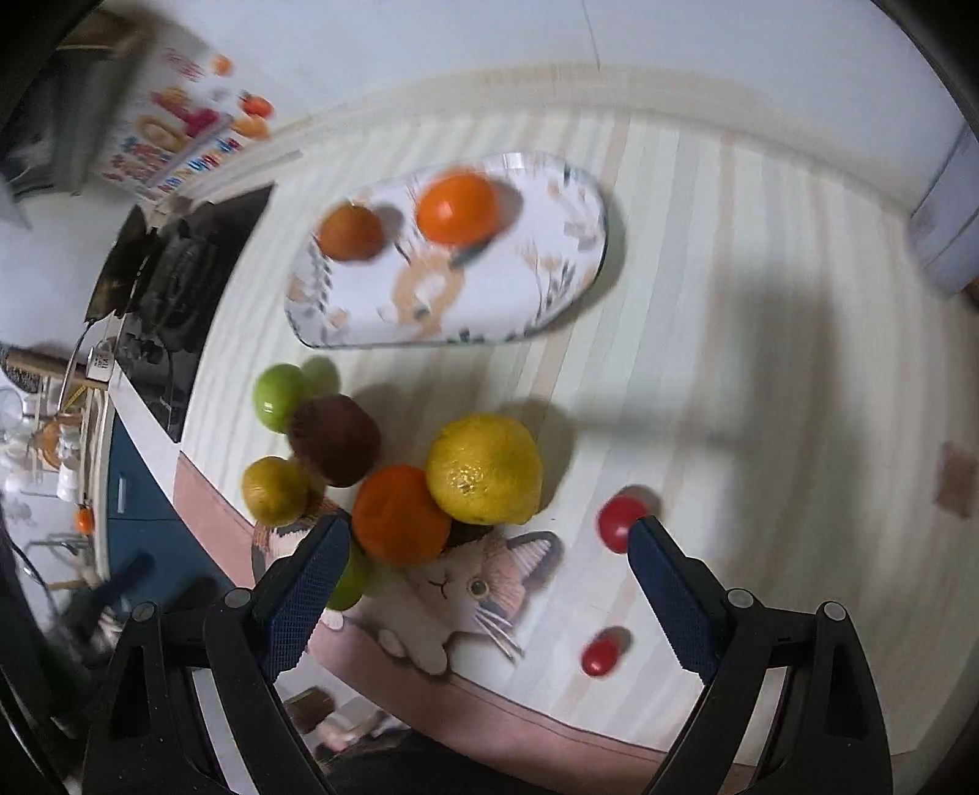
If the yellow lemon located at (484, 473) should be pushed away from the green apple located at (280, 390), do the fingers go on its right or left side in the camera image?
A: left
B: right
A
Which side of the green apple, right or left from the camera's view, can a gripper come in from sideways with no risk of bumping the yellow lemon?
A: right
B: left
B
